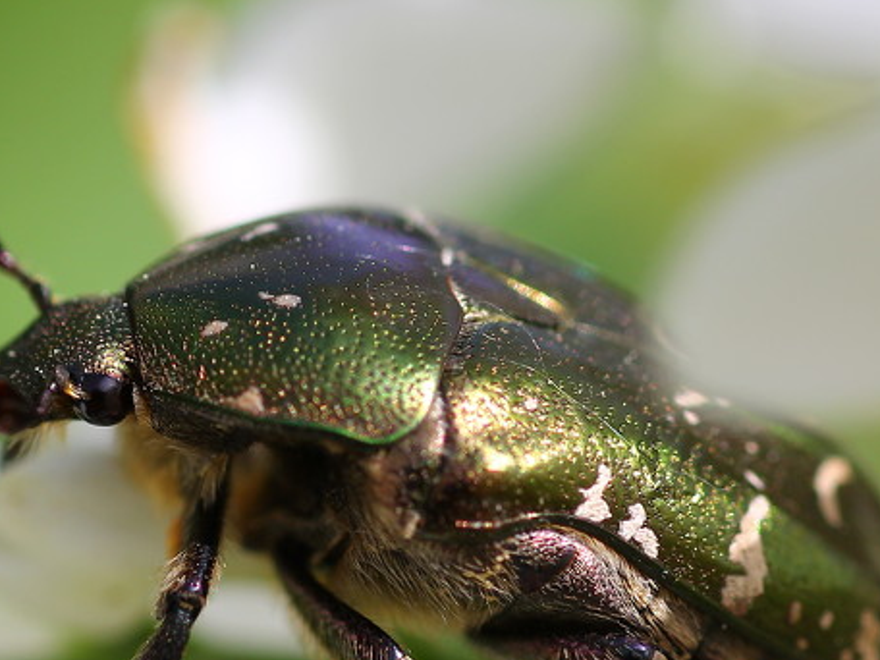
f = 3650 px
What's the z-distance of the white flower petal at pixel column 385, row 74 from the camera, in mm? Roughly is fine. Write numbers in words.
eighty-six millimetres
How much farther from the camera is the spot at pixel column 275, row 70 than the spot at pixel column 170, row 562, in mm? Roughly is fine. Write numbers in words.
twenty-two millimetres
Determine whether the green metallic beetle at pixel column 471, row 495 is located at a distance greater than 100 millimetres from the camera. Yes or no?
no
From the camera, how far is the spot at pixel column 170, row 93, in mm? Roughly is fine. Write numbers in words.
seventy-nine millimetres
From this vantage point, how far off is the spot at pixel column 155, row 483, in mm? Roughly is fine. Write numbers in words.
sixty-five millimetres
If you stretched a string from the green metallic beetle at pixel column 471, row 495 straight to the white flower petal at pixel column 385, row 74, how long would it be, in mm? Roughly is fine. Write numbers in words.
twenty-five millimetres
